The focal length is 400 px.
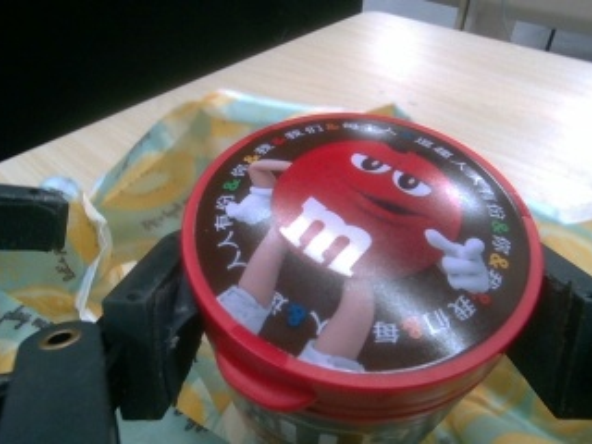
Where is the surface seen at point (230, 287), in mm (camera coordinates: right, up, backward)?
(-11, -11, -65)

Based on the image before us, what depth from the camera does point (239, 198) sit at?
0.077 meters

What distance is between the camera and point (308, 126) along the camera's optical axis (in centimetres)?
9.1

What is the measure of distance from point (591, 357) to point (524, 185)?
0.234m

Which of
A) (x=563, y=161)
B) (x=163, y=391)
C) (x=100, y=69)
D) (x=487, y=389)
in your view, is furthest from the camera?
(x=100, y=69)

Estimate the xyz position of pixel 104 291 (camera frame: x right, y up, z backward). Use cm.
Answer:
(-6.9, -2.5, -14.7)

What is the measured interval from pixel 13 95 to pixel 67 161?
1.926ft

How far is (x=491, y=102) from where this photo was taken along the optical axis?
13.87 inches

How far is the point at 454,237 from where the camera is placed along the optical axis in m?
0.071

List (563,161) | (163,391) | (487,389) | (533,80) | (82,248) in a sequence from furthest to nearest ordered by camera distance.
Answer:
(533,80) > (563,161) > (82,248) > (487,389) > (163,391)

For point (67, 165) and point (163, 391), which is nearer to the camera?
point (163, 391)

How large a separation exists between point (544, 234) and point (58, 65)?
902 millimetres

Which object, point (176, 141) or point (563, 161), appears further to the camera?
point (563, 161)

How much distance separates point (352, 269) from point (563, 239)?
96 millimetres

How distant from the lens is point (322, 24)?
1268 millimetres

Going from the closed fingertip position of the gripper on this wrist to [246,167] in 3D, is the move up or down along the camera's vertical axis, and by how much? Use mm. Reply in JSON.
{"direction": "up", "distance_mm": 18}

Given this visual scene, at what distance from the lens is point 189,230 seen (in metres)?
0.073

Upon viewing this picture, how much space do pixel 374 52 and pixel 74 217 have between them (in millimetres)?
366

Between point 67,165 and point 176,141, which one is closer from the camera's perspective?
point 176,141

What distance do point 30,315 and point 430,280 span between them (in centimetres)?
12.3

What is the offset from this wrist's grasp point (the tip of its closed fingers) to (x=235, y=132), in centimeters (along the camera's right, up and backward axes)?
(-4.1, 5.0, -8.5)

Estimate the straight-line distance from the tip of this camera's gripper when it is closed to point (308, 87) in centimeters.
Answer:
30.0

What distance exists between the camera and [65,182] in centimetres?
18.3

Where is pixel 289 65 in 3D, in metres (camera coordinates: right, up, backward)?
(-0.007, 0.162, -0.416)

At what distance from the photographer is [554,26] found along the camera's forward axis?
1320 millimetres

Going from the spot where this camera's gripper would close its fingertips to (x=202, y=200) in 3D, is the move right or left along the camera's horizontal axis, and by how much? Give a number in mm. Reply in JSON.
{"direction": "left", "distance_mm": 29}

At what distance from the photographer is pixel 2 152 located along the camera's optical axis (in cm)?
76.7
